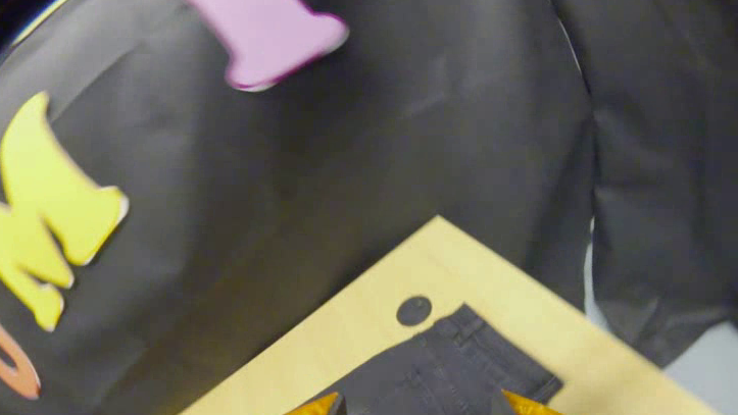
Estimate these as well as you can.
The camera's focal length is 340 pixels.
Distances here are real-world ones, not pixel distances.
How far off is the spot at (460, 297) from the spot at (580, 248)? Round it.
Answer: Straight line: 55 centimetres.
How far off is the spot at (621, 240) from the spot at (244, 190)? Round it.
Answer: Straight line: 84 centimetres.
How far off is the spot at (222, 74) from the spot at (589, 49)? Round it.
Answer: Straight line: 64 centimetres.
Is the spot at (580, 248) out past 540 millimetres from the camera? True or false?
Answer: True.
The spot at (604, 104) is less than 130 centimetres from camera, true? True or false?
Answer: True.
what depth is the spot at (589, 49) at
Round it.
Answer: Depth: 47 centimetres.
